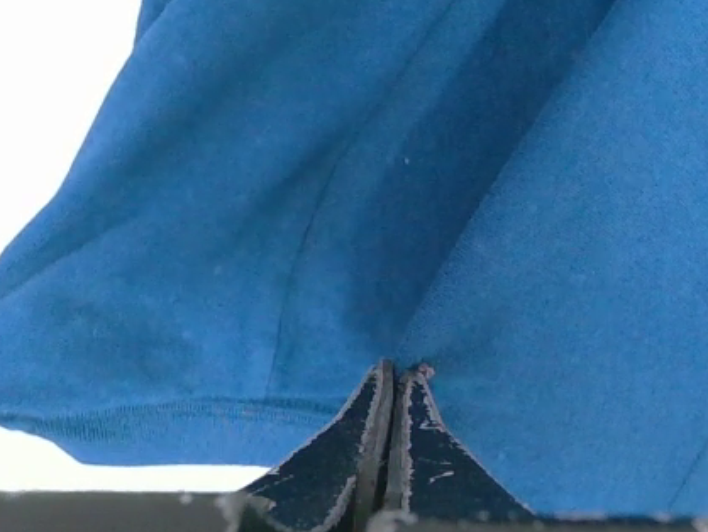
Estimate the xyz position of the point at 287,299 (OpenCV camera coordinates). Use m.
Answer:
(-0.018, 0.009, 0.182)

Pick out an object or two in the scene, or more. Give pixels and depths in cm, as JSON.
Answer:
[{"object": "cloth", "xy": [564, 149], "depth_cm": 15.9}]

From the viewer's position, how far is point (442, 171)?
17.2 centimetres

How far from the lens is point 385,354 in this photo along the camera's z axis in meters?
0.189

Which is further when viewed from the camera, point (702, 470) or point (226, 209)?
point (702, 470)

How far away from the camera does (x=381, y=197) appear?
17.4 cm

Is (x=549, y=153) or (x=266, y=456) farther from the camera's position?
(x=266, y=456)

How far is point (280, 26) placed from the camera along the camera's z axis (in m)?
0.151

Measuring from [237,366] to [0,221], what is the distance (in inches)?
2.86

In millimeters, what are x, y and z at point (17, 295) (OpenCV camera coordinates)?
(-77, 7, 160)

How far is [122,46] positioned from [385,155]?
0.224 feet

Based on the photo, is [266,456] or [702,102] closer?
[702,102]

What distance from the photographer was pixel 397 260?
0.180 m

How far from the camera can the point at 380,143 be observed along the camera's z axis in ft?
0.554

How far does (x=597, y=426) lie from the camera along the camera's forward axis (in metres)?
0.186

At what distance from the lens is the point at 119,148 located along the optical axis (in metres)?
0.155

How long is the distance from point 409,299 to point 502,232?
0.112 feet

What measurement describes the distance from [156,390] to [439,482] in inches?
4.54
